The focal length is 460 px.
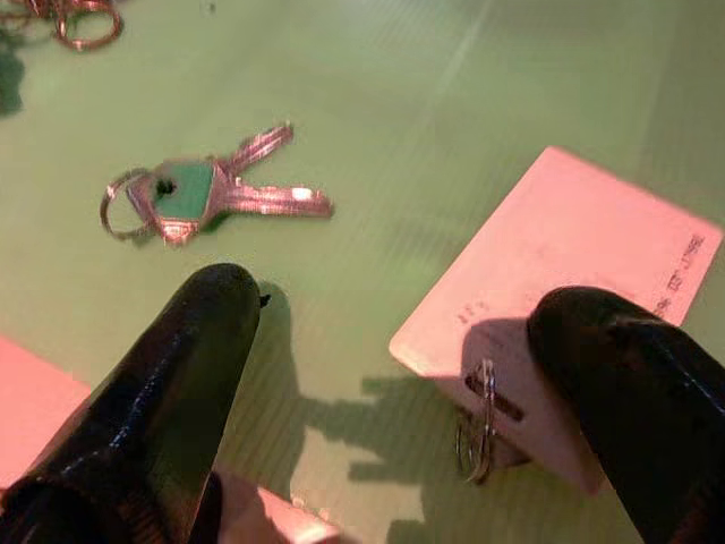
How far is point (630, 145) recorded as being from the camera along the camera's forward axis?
5.52 inches

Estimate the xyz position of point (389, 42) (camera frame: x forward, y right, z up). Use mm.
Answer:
(167, 10, 82)

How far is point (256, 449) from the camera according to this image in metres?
0.11

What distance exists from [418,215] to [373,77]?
5.8 centimetres

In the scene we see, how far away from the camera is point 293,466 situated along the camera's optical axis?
106 mm

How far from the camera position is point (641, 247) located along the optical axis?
12.1 centimetres

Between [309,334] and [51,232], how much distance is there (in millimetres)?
84

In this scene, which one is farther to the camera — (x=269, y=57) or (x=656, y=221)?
(x=269, y=57)

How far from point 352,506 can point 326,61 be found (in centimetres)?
14.0

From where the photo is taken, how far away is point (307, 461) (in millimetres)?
106

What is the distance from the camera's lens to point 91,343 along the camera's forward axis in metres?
0.12

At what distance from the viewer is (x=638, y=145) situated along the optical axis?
0.460ft

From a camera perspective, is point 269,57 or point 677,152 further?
point 269,57

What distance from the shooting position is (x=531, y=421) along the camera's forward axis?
3.96 inches

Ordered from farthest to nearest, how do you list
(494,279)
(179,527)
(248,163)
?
(248,163) → (494,279) → (179,527)

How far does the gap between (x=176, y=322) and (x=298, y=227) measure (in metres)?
0.06

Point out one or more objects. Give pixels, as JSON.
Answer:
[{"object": "white card", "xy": [578, 278]}]

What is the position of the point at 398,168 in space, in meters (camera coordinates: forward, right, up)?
(0.141, 0.011, 0.031)
